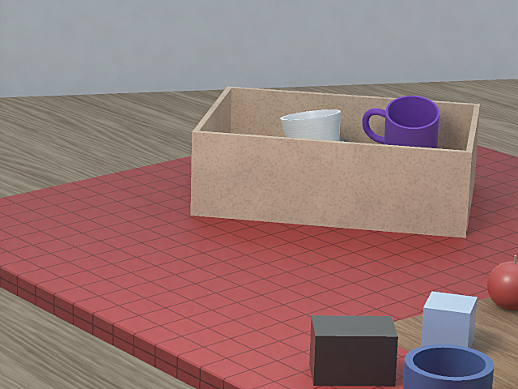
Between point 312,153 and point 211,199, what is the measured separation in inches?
6.18

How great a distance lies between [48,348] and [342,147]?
132.5 centimetres

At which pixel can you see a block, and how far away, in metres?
[449,319], 1.859 metres

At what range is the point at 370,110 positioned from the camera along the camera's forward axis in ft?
7.81

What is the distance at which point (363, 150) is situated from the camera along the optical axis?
7.343 ft

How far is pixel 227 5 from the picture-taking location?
535.1 cm

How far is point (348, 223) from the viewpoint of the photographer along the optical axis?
2.27 meters

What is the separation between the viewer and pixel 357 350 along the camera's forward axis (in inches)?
69.73

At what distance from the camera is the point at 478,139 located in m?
4.95

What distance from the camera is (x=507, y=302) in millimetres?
1981

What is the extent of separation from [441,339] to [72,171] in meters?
2.77

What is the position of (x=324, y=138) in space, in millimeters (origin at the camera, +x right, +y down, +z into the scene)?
(91, -78, 2315)

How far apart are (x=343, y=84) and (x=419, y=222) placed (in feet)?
10.84

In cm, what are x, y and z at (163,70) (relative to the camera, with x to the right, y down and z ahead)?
(-30.6, -40.0, 536.4)

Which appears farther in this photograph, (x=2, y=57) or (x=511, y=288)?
(x=2, y=57)

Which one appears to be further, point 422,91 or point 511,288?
point 422,91

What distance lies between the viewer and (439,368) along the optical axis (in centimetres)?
177.6

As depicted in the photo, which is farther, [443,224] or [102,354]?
[102,354]
